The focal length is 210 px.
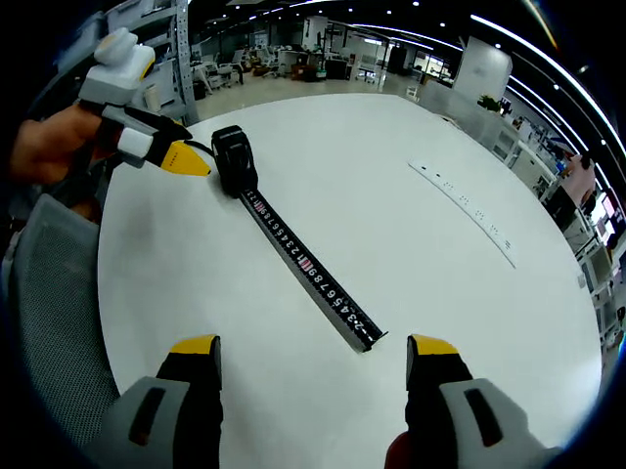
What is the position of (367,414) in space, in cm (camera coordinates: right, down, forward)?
(4.5, 15.9, 13.5)

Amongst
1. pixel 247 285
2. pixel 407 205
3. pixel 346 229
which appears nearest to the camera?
pixel 247 285

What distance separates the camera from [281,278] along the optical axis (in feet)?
0.683

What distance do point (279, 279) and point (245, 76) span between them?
5826mm

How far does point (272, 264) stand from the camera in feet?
0.713

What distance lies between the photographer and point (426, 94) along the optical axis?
2.417ft

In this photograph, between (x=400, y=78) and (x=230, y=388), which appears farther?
(x=400, y=78)

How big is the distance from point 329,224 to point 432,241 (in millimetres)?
149

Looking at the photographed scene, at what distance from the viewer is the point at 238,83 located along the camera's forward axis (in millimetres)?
3414

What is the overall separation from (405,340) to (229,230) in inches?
9.28

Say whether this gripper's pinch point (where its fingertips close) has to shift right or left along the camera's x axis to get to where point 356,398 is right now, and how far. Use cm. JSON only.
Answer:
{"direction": "right", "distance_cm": 3.1}

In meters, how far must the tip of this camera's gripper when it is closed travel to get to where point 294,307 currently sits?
0.072

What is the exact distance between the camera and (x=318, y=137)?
1.283 ft

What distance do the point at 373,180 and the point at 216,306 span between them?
0.288 metres

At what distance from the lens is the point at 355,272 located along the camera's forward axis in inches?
8.71

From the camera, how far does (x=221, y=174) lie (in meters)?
0.261

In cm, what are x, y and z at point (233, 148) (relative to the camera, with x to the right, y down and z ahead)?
(-10.4, -11.6, 22.3)

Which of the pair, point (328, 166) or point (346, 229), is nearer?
point (346, 229)

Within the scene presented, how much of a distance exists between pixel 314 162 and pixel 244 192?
13.5 centimetres

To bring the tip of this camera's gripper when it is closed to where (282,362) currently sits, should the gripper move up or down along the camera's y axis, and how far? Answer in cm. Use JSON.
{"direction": "down", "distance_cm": 4.7}

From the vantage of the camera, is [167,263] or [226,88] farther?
[226,88]

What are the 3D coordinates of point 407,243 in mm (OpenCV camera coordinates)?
(116, 4, 251)

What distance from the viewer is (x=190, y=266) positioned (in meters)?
0.204

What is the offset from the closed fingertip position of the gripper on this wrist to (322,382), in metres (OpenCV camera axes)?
(0.000, 0.064, 0.027)

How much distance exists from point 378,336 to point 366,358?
0.084 ft

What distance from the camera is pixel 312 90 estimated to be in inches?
121.47

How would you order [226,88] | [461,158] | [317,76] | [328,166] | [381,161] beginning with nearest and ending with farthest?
[328,166] → [381,161] → [461,158] → [226,88] → [317,76]
